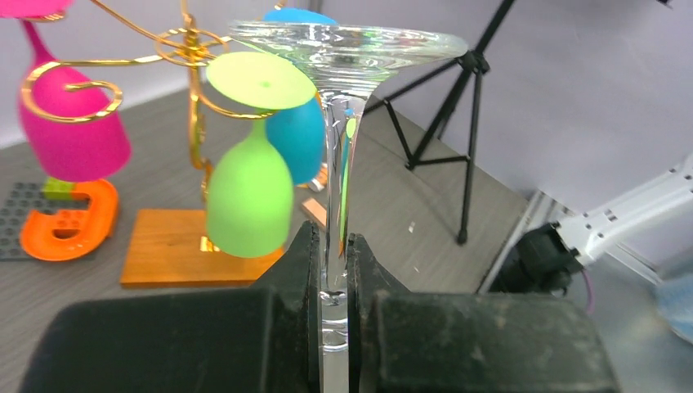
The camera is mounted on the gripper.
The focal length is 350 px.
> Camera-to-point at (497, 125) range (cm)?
81
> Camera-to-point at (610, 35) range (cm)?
61
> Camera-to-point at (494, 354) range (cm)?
3
